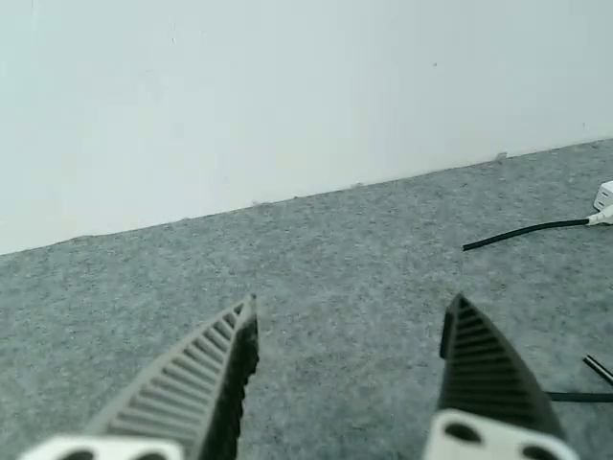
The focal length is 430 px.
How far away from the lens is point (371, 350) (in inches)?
11.81

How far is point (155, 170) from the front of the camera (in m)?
0.419

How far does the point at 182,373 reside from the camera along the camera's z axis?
92mm

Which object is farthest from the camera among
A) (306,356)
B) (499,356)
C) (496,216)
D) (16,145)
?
(496,216)

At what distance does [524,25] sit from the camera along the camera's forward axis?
44.8cm

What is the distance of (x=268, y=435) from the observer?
0.834 feet

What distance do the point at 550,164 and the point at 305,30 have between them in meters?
0.320

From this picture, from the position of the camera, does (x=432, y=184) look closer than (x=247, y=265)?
No

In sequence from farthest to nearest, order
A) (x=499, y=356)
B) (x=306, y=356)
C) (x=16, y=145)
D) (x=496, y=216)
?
1. (x=496, y=216)
2. (x=16, y=145)
3. (x=306, y=356)
4. (x=499, y=356)

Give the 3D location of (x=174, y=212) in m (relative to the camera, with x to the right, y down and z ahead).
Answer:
(-0.134, -0.021, 0.445)

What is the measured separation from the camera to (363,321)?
12.60 inches

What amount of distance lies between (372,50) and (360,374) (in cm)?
30.1

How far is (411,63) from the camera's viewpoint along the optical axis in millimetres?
436

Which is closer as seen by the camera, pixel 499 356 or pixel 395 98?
pixel 499 356

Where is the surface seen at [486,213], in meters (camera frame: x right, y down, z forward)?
(0.180, -0.019, 0.430)

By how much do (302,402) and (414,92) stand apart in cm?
33.3

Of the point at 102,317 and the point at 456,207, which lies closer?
the point at 102,317

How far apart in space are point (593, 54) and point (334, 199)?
34.5 cm

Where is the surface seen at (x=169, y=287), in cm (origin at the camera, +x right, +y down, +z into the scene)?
(-11.1, 4.6, 35.4)

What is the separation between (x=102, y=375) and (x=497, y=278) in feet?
1.004

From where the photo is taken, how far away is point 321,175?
47.5cm

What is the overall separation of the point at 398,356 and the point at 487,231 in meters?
0.176

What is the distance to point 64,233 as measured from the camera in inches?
16.56
